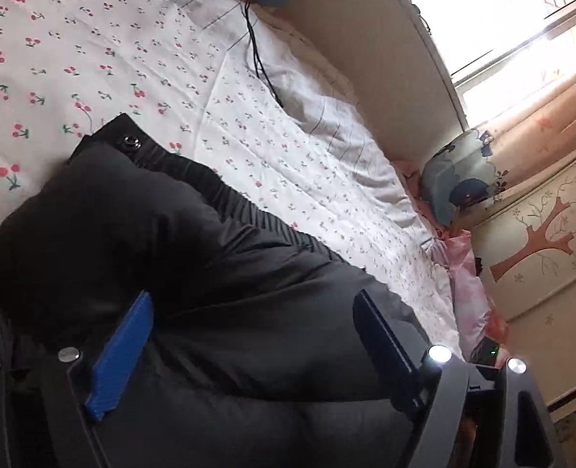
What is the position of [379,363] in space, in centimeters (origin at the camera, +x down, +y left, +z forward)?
(4.4, -3.2, 9.2)

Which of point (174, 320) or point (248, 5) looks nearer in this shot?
point (174, 320)

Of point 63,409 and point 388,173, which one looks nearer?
point 63,409

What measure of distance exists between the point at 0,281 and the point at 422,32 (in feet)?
3.85

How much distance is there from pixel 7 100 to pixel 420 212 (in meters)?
1.22

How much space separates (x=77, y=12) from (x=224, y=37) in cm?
28.2

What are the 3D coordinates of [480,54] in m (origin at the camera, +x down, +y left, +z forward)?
(-0.749, -0.878, 0.924)

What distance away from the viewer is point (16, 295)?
0.269 feet

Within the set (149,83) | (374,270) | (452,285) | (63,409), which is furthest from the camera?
(452,285)

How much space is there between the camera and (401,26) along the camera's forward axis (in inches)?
30.55

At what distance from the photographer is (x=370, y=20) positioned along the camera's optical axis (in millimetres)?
758

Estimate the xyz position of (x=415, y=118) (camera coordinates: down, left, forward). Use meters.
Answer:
(-0.452, -0.527, 1.062)

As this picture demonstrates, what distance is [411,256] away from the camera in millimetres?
774

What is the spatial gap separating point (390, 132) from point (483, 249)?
100.2cm

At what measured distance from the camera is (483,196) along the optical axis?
1.26 m

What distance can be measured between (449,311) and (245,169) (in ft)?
2.98

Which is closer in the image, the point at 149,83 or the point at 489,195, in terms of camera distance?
the point at 149,83

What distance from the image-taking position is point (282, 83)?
517 millimetres

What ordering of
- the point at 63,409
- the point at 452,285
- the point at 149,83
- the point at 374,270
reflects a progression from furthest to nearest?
the point at 452,285 → the point at 374,270 → the point at 149,83 → the point at 63,409

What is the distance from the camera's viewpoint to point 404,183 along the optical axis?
45.49 inches

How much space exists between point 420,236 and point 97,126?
934 mm

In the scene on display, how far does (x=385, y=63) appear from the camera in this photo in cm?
88.0

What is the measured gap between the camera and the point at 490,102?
3.296 ft
